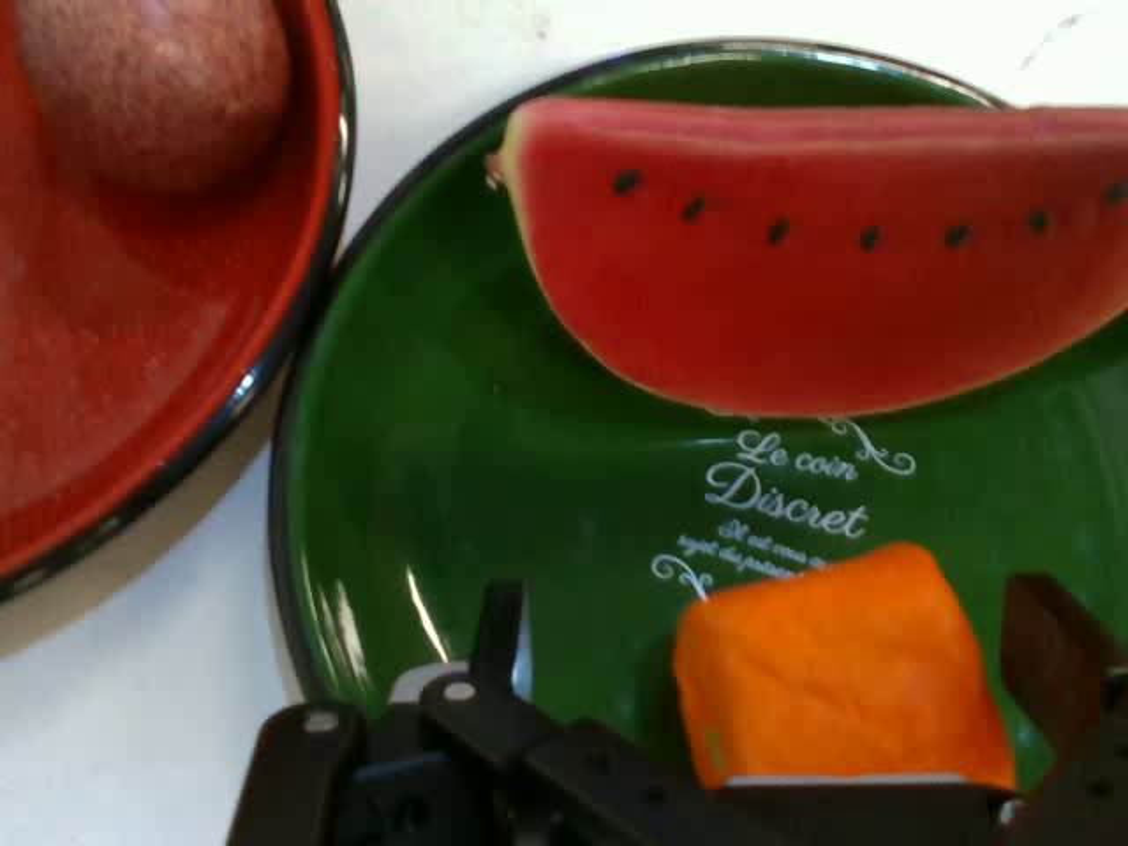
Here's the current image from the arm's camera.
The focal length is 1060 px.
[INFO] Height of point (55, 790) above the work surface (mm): 0
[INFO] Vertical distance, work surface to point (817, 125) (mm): 79
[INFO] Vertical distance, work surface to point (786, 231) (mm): 64
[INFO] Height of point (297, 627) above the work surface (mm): 33
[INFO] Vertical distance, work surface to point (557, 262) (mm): 62
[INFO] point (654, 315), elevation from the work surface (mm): 49
